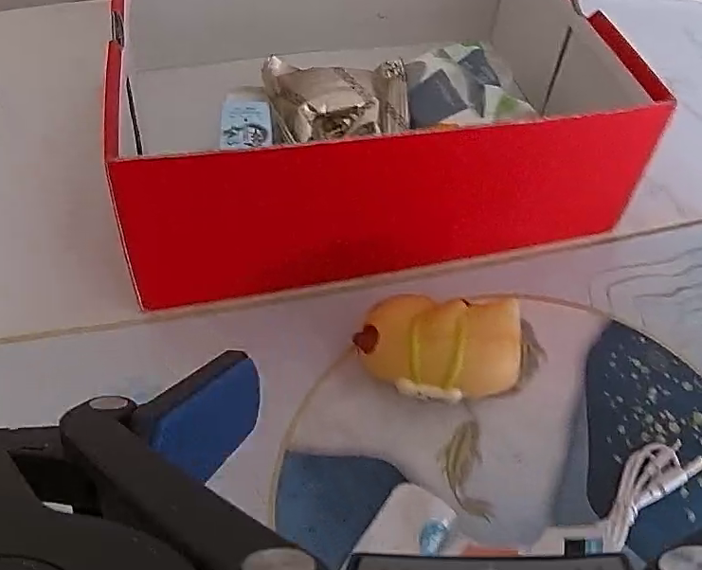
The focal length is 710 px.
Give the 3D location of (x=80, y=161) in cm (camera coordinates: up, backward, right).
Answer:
(7.0, -41.0, -17.2)

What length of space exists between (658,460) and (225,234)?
228 millimetres

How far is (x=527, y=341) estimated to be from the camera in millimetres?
356

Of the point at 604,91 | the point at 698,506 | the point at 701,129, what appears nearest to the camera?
the point at 698,506

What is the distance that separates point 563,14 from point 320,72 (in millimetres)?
155

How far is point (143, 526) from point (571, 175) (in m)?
0.310

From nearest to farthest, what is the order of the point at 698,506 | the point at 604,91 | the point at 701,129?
the point at 698,506, the point at 604,91, the point at 701,129

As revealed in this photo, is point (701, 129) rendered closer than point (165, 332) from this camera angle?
No

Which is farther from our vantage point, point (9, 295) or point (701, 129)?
point (701, 129)

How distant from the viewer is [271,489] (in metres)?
0.302

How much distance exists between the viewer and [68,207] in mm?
388

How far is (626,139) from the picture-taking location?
0.326 m

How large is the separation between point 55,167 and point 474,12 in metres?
0.313

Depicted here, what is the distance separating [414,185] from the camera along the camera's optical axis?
1.040ft

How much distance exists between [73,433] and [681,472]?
0.289 m

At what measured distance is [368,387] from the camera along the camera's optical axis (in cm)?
33.6

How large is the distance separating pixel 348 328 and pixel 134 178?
135 millimetres

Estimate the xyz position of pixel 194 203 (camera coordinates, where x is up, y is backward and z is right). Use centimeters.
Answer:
(3.3, -29.3, -6.7)

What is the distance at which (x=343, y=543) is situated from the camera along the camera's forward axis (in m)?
0.289

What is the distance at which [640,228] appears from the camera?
15.92 inches

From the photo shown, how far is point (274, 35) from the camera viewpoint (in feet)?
1.520

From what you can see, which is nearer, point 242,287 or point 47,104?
point 242,287

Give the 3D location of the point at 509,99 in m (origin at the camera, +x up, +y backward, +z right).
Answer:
(0.107, -0.388, 0.091)
